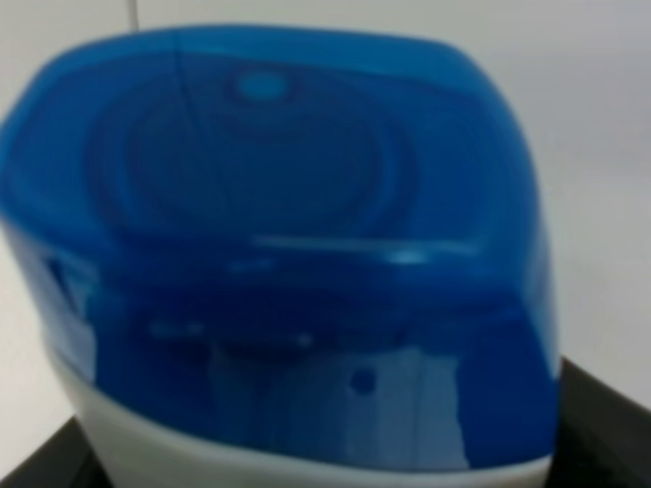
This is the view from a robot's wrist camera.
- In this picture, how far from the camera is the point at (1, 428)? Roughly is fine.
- 8 inches
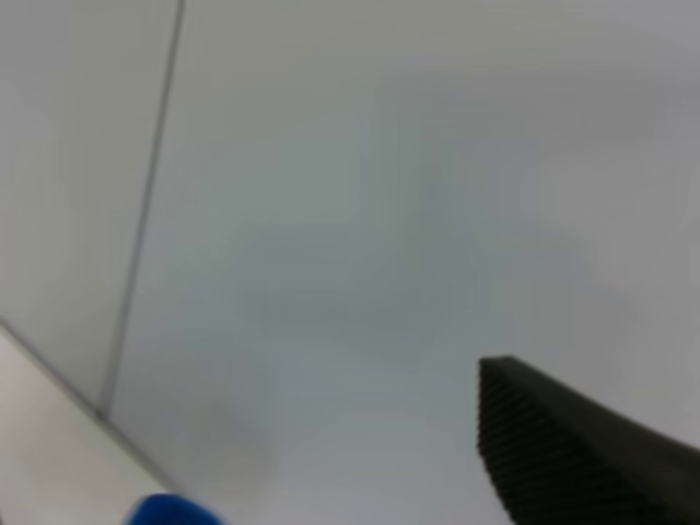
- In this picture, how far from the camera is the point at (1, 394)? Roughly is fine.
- 18 inches
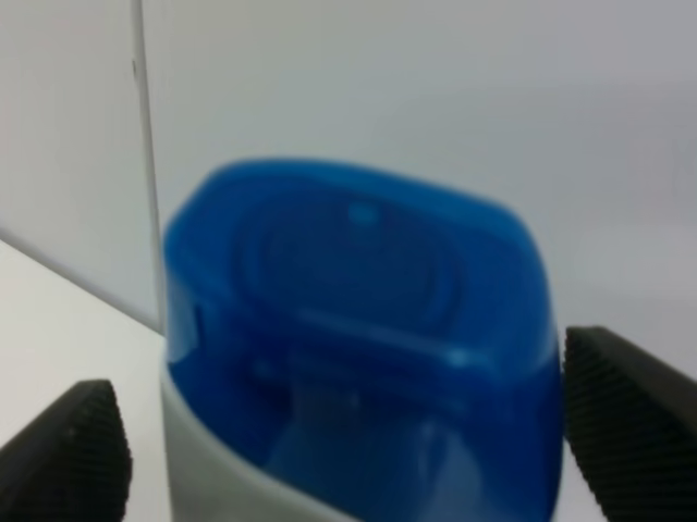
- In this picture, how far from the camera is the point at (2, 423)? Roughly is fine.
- 9 inches
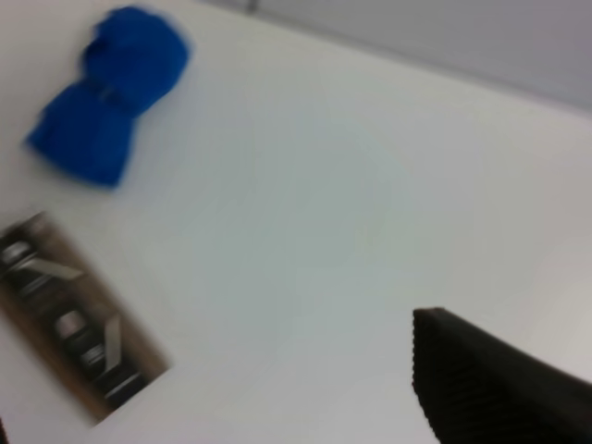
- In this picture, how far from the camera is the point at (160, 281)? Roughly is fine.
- 18 inches
